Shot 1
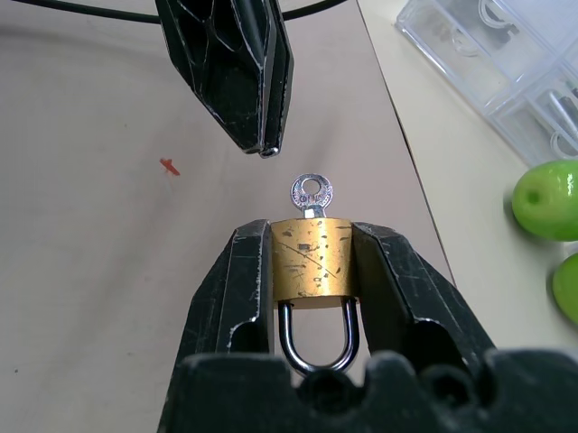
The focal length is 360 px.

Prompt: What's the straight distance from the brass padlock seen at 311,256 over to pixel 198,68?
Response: Between the brass padlock seen at 311,256 and pixel 198,68, the distance is 5.7 centimeters.

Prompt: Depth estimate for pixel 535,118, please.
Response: Judging by eye, pixel 535,118 is 36.8 centimeters from the camera.

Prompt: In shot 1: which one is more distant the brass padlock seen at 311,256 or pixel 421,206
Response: Checking the brass padlock seen at 311,256 against pixel 421,206, the farther from the camera turns out to be pixel 421,206.

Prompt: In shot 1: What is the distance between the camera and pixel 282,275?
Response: The camera sees pixel 282,275 at a depth of 8.9 centimeters.

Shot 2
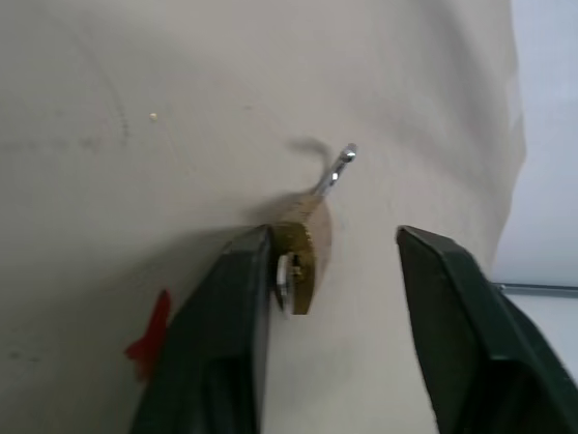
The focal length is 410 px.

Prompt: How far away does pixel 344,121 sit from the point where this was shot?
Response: The z-distance from the camera to pixel 344,121 is 13.4 centimeters.

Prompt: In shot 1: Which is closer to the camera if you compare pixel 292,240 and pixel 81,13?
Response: Weighing pixel 292,240 against pixel 81,13 for camera distance, the nearer is pixel 292,240.

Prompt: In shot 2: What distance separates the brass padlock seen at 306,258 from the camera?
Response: Looking through the camera, the brass padlock seen at 306,258 is about 10.1 centimeters away.

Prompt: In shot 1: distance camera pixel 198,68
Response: Pixel 198,68 sits 9.1 centimeters from the camera.

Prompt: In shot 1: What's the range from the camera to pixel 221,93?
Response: The camera is separated from pixel 221,93 by 9.1 centimeters.

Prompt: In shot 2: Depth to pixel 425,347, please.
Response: Pixel 425,347 has a depth from the camera of 8.2 centimeters.

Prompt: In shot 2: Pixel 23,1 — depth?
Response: Pixel 23,1 appears at a camera distance of 5.9 centimeters.

